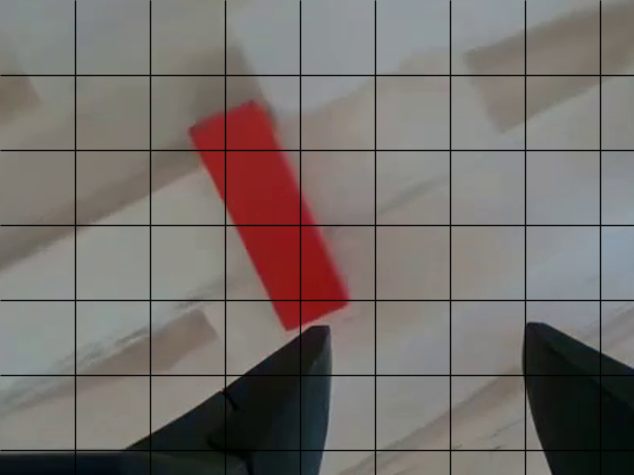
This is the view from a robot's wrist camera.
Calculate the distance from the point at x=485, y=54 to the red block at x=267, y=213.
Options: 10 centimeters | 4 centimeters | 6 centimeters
10 centimeters
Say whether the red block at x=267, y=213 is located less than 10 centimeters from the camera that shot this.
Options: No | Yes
No
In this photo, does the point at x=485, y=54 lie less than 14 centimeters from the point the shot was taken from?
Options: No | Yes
No
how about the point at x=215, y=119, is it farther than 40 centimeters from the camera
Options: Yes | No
No
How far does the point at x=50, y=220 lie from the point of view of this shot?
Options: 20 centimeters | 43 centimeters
20 centimeters
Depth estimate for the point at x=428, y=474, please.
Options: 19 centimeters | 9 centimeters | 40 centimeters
19 centimeters
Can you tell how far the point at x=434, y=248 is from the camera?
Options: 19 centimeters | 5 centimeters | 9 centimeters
19 centimeters
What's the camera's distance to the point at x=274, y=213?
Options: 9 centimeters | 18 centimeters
18 centimeters
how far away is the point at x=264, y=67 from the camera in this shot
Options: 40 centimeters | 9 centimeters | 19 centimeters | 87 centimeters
19 centimeters
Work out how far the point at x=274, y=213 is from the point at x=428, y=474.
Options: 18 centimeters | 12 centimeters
12 centimeters
